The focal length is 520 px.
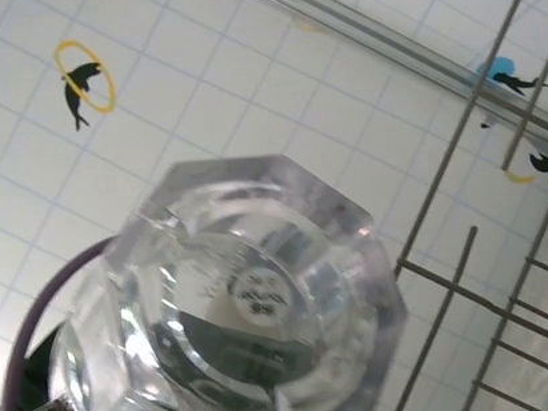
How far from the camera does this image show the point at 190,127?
2.463 ft

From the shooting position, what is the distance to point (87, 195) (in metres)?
0.744

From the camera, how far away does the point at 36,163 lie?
0.748m

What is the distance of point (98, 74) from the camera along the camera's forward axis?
75.6 centimetres

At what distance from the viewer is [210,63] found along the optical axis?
757 mm

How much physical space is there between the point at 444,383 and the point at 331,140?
1.254 ft

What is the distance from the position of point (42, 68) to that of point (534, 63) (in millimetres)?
652

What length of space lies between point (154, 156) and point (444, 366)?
1.659 ft

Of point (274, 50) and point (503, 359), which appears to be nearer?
point (503, 359)

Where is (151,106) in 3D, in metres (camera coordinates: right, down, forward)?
(-0.170, -0.137, 0.753)

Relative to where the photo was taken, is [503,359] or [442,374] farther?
[442,374]

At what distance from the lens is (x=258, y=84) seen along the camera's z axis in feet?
2.475

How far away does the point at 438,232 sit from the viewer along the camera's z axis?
73.4 cm

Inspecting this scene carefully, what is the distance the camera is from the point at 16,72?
75.6 cm

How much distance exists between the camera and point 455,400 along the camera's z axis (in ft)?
2.326

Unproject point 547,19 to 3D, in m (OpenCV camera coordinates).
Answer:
(0.293, -0.200, 0.547)

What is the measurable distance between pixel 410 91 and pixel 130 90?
396 mm

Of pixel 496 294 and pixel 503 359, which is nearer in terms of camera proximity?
pixel 503 359

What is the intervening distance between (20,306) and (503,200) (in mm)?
696

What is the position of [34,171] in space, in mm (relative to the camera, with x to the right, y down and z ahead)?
(-329, -45, 747)

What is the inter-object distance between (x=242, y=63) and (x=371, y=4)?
0.194 metres
